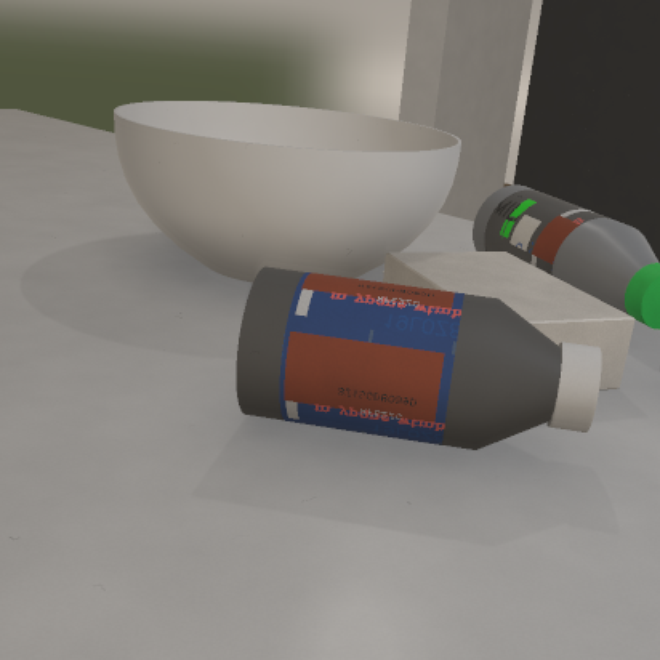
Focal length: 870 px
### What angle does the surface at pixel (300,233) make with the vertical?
About 28°

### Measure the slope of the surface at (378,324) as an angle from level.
About 44°

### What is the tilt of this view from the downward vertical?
About 71°

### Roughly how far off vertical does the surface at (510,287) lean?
About 90°

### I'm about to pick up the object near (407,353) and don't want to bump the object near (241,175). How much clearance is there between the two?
About 0.093 m

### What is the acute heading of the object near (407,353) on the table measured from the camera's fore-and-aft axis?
About 81°

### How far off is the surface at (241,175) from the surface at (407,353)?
About 0.167 m

